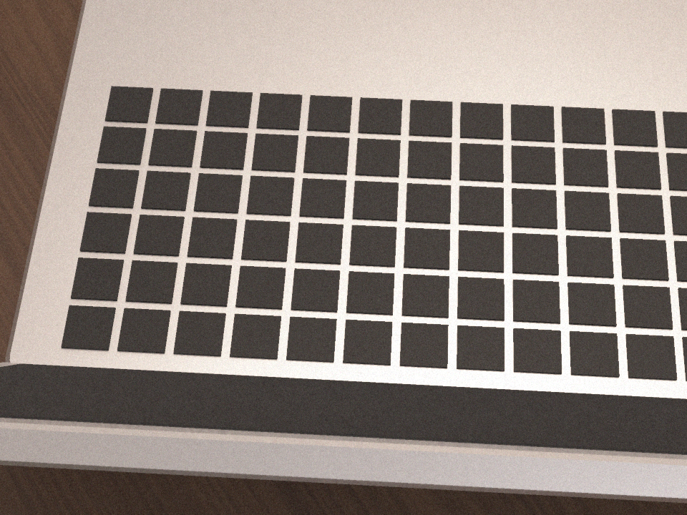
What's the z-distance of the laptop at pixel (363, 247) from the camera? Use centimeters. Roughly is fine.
~44 cm.
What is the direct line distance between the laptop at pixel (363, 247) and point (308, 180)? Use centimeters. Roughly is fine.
~3 cm.
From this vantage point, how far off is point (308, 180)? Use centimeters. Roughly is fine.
~46 cm.
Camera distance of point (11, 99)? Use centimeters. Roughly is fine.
~49 cm.
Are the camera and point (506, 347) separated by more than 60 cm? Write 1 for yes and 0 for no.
0
